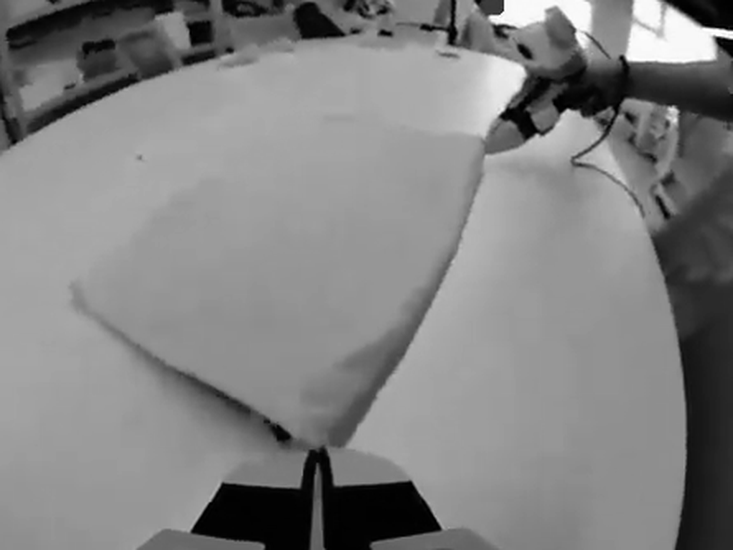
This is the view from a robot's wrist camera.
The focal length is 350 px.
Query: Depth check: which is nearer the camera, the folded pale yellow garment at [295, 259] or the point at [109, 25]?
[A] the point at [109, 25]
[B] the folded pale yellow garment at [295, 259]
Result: B
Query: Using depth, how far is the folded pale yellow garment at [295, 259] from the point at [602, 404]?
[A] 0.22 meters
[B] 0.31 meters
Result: A
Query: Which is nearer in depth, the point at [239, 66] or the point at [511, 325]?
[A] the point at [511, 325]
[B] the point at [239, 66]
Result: A
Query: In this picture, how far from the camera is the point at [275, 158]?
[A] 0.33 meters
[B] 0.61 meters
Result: A
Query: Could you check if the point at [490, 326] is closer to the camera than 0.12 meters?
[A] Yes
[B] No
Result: B
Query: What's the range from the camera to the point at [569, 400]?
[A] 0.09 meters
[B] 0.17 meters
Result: B
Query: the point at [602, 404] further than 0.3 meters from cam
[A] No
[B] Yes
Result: A
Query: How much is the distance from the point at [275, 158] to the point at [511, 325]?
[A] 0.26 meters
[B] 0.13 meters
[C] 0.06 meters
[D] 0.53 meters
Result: A
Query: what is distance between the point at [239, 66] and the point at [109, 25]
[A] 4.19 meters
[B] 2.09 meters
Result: B
